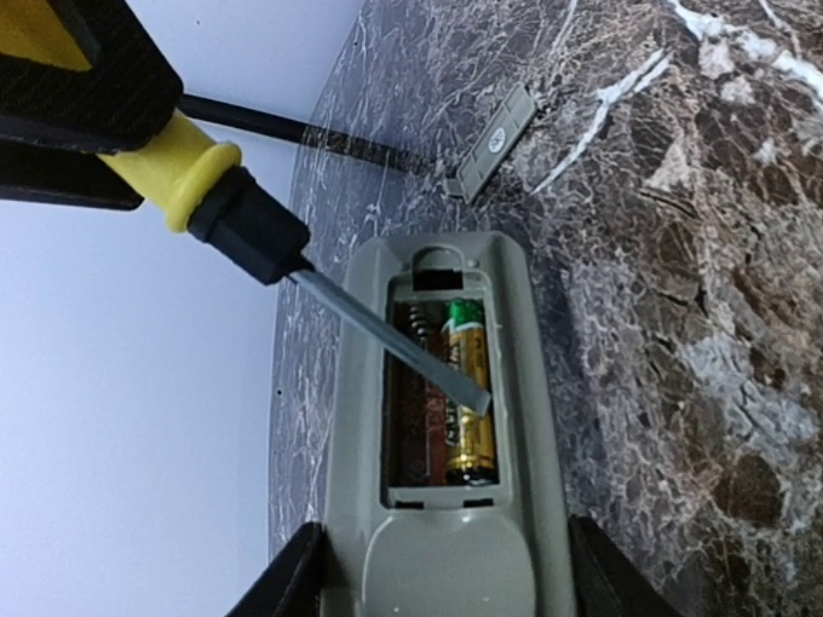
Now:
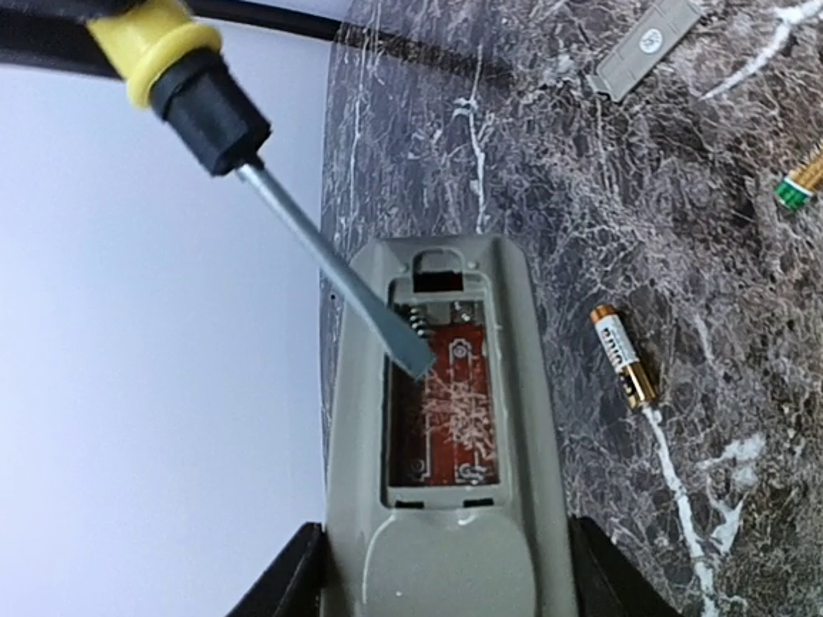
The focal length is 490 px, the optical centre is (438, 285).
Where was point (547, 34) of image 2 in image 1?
[430, 140]
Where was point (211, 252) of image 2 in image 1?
[172, 343]
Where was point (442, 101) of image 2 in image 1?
[359, 207]
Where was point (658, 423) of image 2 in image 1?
hidden
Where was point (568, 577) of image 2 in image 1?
on the gripper
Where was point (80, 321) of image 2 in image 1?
[45, 395]
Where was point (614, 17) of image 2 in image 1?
[476, 120]
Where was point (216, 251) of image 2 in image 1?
[176, 342]
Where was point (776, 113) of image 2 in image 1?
[590, 200]
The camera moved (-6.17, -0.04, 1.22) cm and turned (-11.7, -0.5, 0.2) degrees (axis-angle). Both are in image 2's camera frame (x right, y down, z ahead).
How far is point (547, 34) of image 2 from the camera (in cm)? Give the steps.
In image 1: (430, 140)
Lens distortion: too large to triangulate
Estimated depth ~ 23.9 cm
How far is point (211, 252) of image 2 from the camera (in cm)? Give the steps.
In image 1: (172, 343)
Lens distortion: too large to triangulate
Estimated depth ~ 59.0 cm
